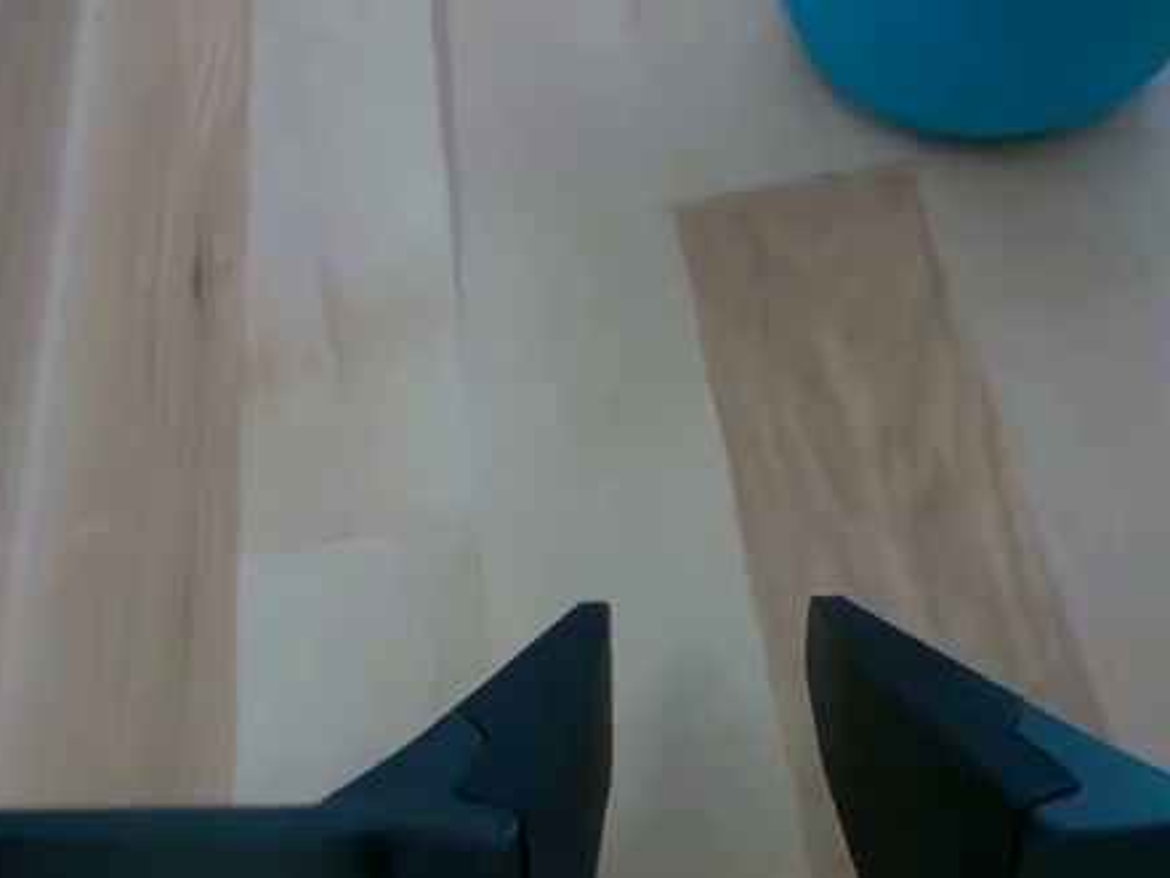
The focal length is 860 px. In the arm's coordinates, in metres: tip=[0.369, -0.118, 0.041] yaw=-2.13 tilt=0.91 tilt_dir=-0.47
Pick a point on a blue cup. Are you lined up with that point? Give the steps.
Blue cup: at (966, 67)
Going straight down, the gripper lands at: (714, 704)
Offset right in the picture ≈ 0.051 m
Offset up in the picture ≈ 0.098 m
Picture right, in the arm's axes = (cos(yaw), sin(yaw)) = (cos(-2.13), sin(-2.13)) = (-0.531, -0.848)
Picture up, in the arm's axes = (-sin(yaw), cos(yaw)) = (0.848, -0.531)
Move = offset right × picture right + offset up × picture up = 0.051 × (-0.531, -0.848) + 0.098 × (0.848, -0.531) = (0.056, -0.095) m
Target = tip + move = (0.369, -0.118) + (0.056, -0.095) = (0.425, -0.213) m
Length of the move = √(0.056² + (-0.095)²) = 0.110 m
Lined up (within 0.02 m)? 0.110 ≥ 0.02, so no
